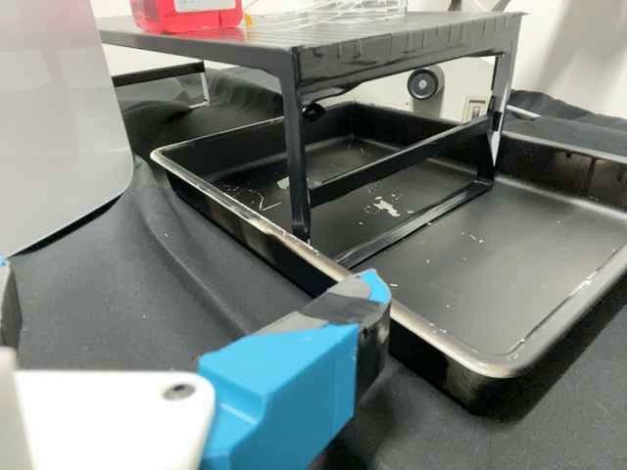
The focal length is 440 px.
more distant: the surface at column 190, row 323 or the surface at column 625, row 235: the surface at column 625, row 235
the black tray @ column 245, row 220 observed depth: 32 centimetres
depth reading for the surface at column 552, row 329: 20 centimetres
